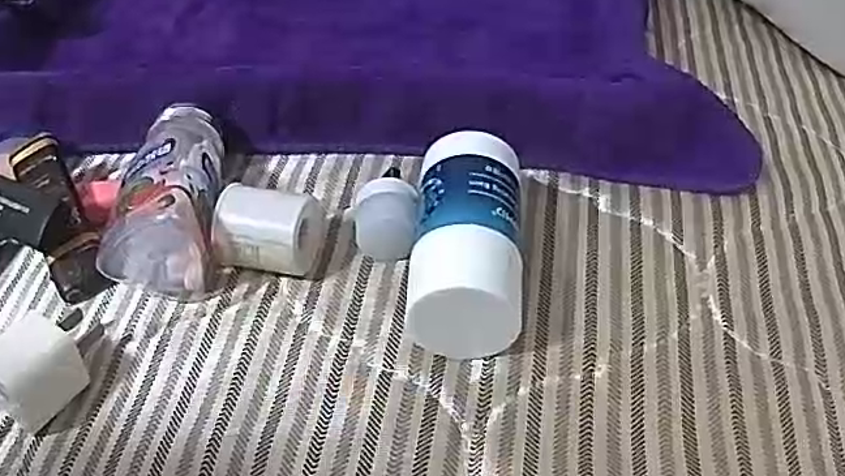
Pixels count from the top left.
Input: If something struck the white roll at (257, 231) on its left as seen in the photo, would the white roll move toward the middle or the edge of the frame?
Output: The middle
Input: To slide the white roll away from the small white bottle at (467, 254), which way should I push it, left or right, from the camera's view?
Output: Left
